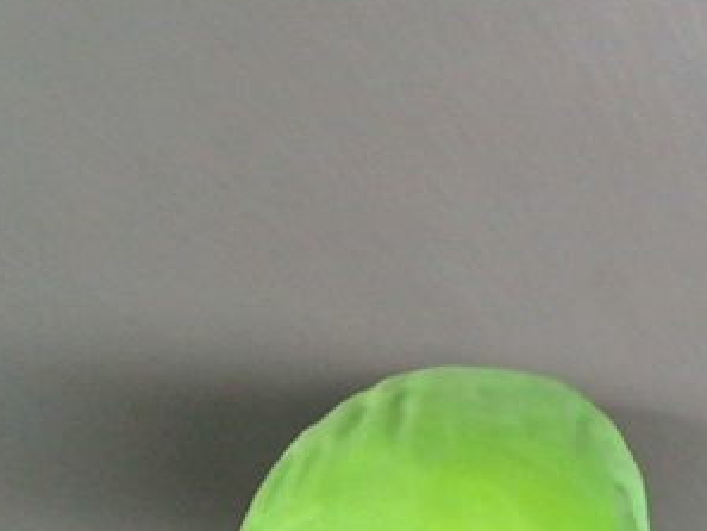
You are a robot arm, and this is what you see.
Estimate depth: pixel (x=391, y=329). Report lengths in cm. Roughly 18.6 cm
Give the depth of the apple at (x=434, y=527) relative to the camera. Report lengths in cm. Roughly 11.4 cm
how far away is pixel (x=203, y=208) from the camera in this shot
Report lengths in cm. Roughly 19.1 cm
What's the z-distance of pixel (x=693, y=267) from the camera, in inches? Roughly 6.8 in
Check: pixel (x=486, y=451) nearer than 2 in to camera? No
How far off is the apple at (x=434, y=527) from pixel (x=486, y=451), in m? Roughly 0.015 m
